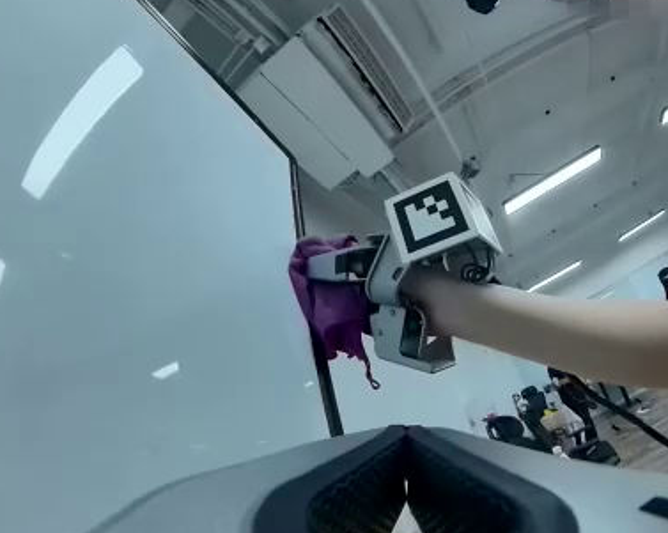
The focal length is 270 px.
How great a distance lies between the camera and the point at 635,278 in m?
3.21

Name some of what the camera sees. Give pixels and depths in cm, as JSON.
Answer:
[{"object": "cloth", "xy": [326, 312], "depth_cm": 27.4}]

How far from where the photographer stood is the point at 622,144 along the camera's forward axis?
2.27m

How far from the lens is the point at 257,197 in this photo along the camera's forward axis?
332 mm

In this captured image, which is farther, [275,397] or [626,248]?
[626,248]

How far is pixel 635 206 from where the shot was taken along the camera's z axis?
3.14m

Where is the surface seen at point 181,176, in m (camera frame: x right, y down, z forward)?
(-0.138, -0.081, 0.233)

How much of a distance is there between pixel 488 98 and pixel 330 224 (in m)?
1.92

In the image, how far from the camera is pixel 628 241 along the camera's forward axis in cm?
356.3

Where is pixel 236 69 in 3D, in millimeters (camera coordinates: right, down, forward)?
(-626, -1163, 1452)

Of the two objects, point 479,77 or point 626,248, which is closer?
point 479,77

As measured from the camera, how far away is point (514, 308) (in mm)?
183

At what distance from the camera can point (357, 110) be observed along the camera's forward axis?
1.49m

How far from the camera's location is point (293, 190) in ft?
1.41

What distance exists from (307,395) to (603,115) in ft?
13.73

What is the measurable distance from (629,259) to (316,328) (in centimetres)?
664.5

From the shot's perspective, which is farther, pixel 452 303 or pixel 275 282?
pixel 275 282

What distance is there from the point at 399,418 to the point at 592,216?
522.8 centimetres
